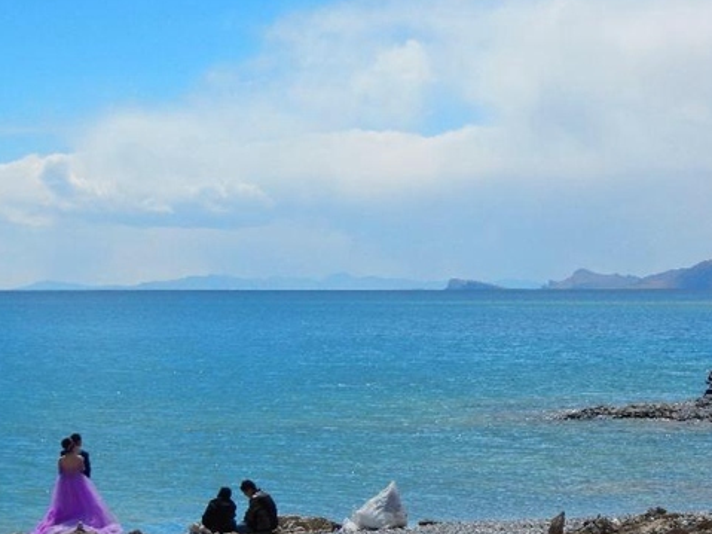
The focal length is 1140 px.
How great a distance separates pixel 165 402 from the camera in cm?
5087

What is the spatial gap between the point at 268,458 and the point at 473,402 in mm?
15507

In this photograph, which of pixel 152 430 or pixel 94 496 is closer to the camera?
pixel 94 496

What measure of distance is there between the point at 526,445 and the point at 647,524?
17485mm

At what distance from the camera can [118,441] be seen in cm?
3829

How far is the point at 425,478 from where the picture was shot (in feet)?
93.0

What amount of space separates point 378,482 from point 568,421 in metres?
12.5

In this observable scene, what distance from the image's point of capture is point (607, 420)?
38866mm

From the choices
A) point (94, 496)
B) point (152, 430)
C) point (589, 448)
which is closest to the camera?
point (94, 496)

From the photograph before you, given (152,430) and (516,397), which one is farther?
(516,397)

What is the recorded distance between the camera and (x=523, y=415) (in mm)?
40917

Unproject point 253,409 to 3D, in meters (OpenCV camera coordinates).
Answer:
(-4.13, 5.77, 46.49)

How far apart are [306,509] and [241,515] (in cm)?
148

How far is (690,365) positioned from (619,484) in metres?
41.7

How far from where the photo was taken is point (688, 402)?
4251 cm

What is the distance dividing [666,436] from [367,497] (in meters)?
12.0

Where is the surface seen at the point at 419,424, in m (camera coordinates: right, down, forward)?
(2.21, 5.44, 39.42)

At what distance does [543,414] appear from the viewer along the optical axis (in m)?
41.1

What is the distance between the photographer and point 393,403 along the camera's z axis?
153 feet

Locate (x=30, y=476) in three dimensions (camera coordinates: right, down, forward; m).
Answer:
(-8.67, 5.59, 30.99)

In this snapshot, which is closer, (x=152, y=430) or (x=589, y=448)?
(x=589, y=448)

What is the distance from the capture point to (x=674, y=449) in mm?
31515

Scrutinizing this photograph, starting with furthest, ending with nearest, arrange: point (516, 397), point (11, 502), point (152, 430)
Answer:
point (516, 397) → point (152, 430) → point (11, 502)
